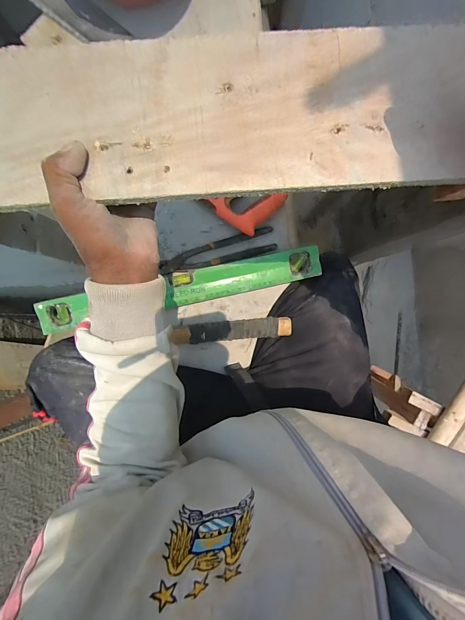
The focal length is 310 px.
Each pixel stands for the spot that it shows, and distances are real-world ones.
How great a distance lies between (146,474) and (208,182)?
0.921 feet

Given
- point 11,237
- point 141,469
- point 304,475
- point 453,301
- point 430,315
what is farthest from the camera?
point 430,315

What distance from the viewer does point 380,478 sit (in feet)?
0.847

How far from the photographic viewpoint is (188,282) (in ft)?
1.845

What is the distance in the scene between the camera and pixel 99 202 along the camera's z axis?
26.5cm

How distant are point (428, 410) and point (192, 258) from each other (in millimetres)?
917

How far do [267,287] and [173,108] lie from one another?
0.358m

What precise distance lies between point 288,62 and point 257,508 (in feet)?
1.173

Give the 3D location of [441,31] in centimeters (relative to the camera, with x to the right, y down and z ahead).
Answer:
(18.3, -24.4, 26.9)

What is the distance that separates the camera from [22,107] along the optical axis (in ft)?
0.870

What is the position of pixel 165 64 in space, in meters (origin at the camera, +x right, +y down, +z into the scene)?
(-0.058, -0.213, 0.266)

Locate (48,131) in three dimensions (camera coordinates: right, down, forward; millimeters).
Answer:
(-159, -154, 265)

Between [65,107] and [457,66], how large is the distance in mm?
341

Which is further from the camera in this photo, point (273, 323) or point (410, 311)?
point (410, 311)

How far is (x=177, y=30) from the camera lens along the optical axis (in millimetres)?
577

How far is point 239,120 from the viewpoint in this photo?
0.869 feet

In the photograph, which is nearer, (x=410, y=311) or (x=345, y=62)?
(x=345, y=62)

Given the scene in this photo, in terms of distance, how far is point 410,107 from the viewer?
0.877ft

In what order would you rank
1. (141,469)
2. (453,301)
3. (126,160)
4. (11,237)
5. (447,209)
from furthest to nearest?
(453,301)
(11,237)
(447,209)
(141,469)
(126,160)

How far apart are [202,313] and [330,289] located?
0.248 metres

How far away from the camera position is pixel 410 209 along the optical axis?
44.7cm

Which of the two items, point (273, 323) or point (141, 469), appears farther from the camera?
point (273, 323)

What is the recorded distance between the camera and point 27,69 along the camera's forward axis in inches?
10.41
